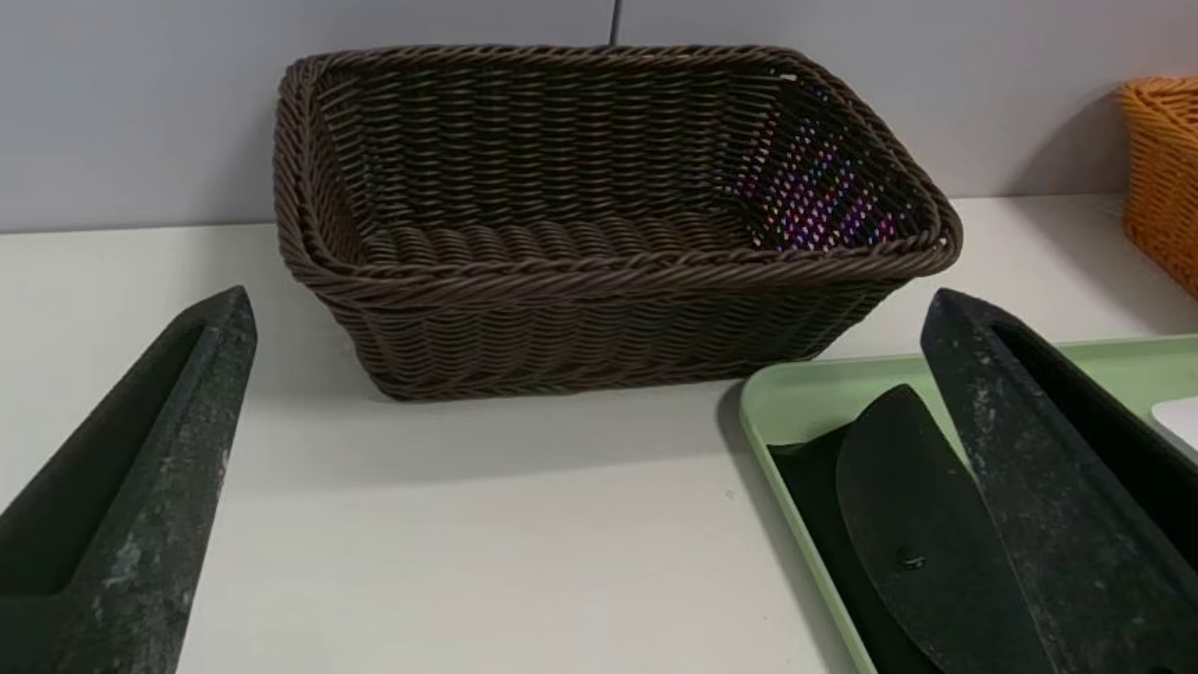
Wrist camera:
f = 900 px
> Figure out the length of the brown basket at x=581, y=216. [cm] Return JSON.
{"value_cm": 29.6}
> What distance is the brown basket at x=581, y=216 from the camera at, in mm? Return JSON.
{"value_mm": 538}
